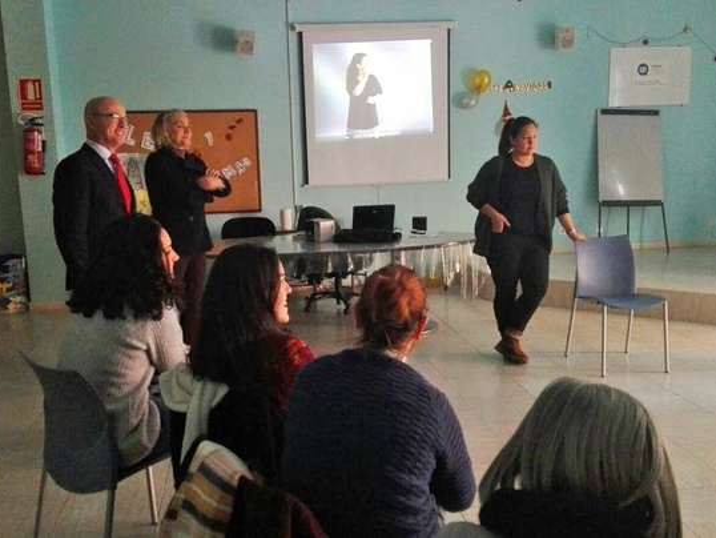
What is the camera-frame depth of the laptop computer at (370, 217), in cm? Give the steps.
Opposite edges: (352, 216), (395, 218)
Real span across the line of sight: about 28.4 cm
Span in pixels = sqrt((395 - 352)^2 + (218 - 216)^2) = 43 px
Focal length: about 710 px
Depth = focal length * real span / span in pixels = 710 * 28.4 / 43 = 468.9 cm
